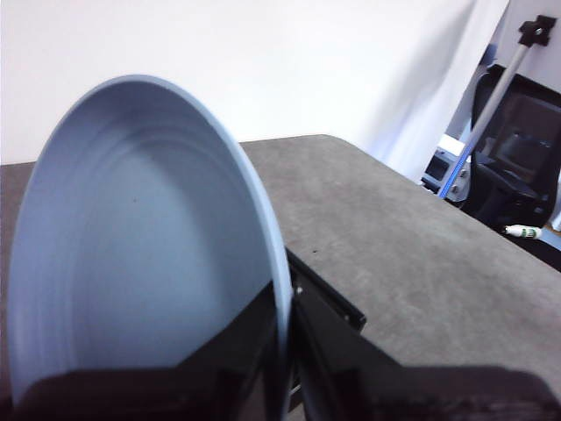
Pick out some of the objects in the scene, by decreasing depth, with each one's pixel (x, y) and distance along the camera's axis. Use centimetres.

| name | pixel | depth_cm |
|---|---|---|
| white green bottle | [526, 231] | 155.2 |
| metal tripod pole | [537, 31] | 90.8 |

